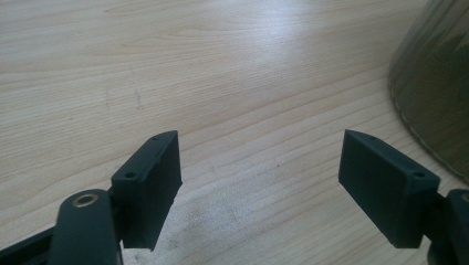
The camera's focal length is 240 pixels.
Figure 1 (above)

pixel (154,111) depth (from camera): 16.6 centimetres
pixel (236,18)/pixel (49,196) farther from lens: Pixel (236,18)
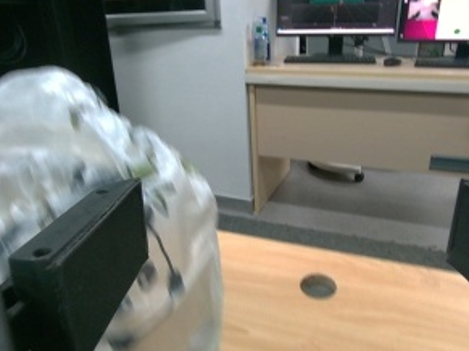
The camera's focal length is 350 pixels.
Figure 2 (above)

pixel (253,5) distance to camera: 152.3 centimetres
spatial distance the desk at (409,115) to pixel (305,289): 112.6 centimetres
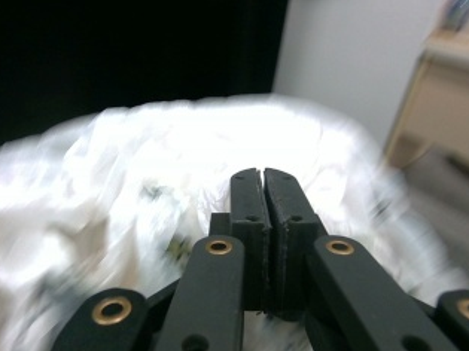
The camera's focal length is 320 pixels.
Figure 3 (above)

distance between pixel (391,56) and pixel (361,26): 19.6 centimetres
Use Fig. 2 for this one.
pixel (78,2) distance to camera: 144.1 centimetres
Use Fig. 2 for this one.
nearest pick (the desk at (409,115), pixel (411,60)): The desk at (409,115)
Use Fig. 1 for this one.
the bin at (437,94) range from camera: 14.6 centimetres
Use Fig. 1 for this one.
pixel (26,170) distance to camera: 14.0 centimetres
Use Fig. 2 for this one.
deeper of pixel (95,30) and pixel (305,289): Pixel (95,30)
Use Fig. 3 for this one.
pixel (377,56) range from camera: 141.1 centimetres
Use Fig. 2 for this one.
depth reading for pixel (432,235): 153.5 centimetres
